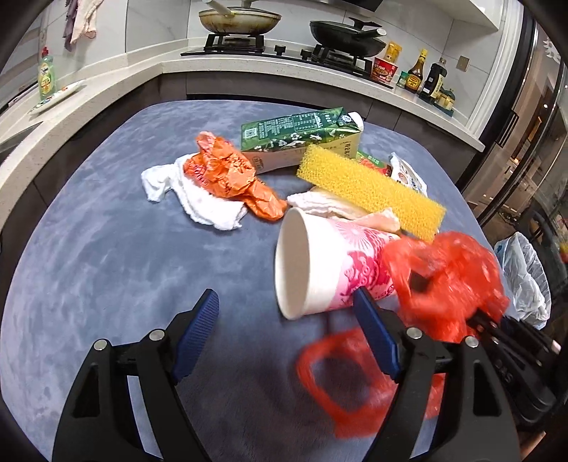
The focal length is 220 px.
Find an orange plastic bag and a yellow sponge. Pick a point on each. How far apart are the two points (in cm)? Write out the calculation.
Orange plastic bag: pixel (219, 169), depth ≈ 17.4 cm
Yellow sponge: pixel (350, 180), depth ≈ 15.8 cm
Gap across the image ≈ 10.5 cm
Depth gap = 17.4 - 15.8 = 1.6 cm
Total distance = sqrt(gap across the image^2 + depth gap^2) = sqrt(10.5^2 + 1.6^2) = 10.6 cm
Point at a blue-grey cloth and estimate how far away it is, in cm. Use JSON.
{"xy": [109, 265], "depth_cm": 14.3}
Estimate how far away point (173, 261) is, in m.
0.159
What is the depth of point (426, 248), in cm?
11.8
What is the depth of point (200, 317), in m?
0.090
